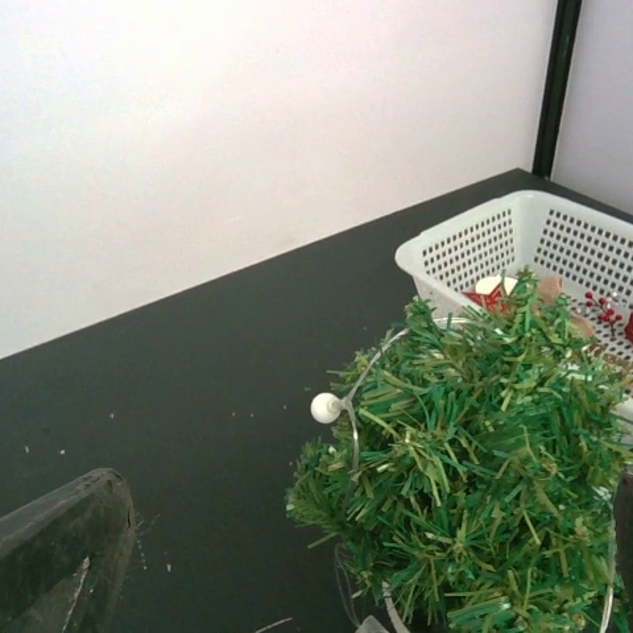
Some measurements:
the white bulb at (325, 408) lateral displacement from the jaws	1 inch left.
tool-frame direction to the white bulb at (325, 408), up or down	Go down.
